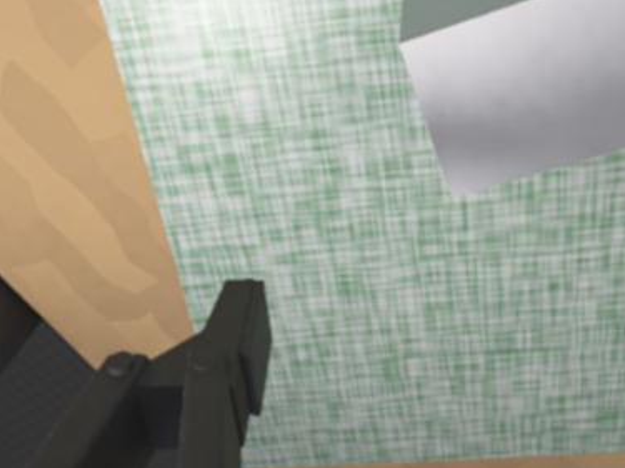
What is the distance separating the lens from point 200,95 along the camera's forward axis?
0.973 feet

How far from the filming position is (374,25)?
0.273m

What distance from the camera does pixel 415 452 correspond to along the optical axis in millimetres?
380

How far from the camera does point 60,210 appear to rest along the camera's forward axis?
33.3 centimetres

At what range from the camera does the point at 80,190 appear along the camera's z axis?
0.327 metres

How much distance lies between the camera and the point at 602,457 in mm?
367

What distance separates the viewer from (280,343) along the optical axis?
1.165 feet

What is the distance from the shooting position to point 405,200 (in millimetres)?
308

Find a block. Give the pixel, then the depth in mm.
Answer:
[547,59], 198 mm

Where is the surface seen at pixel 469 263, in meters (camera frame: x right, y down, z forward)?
(0.071, 0.014, 0.320)
